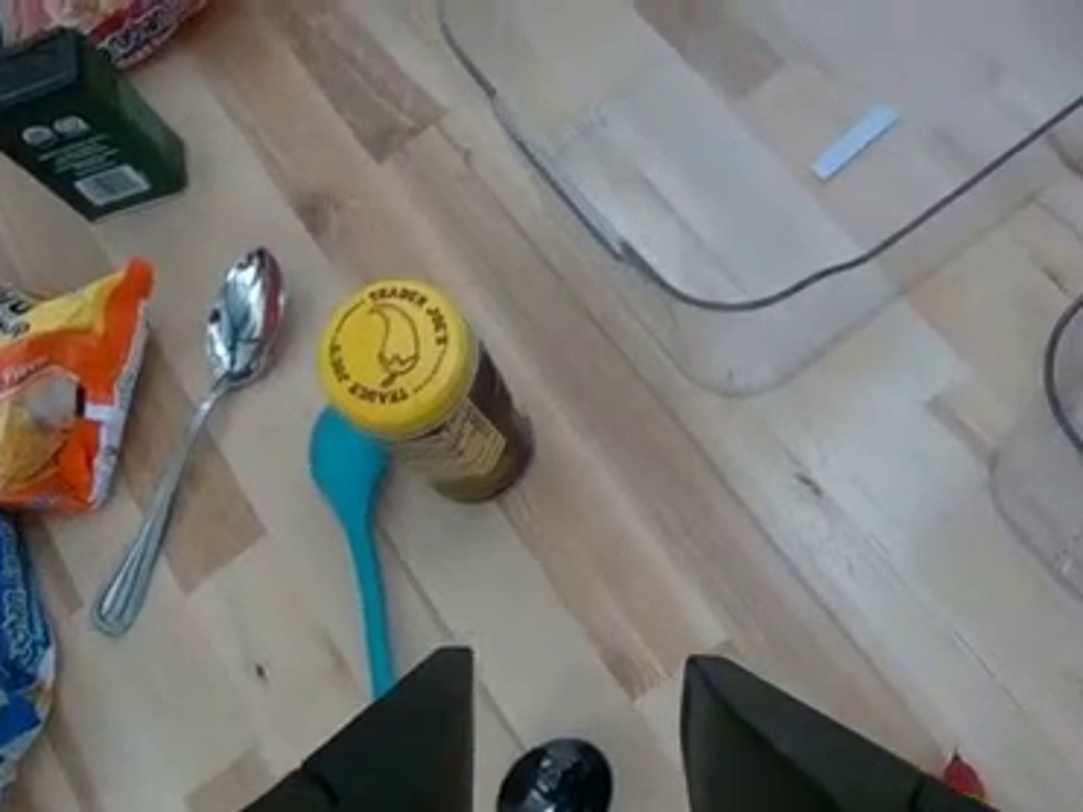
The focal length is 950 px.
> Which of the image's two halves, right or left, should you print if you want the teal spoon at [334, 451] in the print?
left
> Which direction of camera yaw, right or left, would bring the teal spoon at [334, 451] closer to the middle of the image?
left
